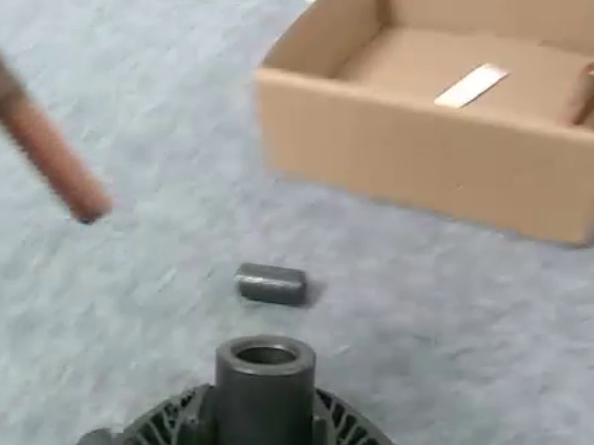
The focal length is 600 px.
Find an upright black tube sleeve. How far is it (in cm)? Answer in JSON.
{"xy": [260, 430], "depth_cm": 12.0}
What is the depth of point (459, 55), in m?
0.423
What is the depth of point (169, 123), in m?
0.416
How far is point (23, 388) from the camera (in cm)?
29.8
